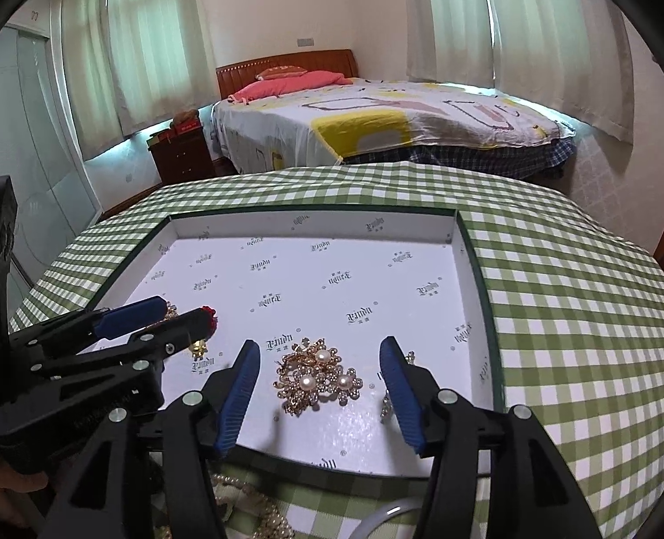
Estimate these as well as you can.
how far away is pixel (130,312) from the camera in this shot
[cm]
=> I'd say 13.3 centimetres.
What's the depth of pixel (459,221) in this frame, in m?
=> Pixel (459,221) sits about 0.215 metres away.
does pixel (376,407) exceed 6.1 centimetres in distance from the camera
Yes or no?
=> yes
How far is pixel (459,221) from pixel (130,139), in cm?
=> Estimated: 262.3 centimetres.
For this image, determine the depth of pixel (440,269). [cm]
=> About 21.8 centimetres.
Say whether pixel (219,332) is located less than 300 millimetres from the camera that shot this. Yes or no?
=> yes
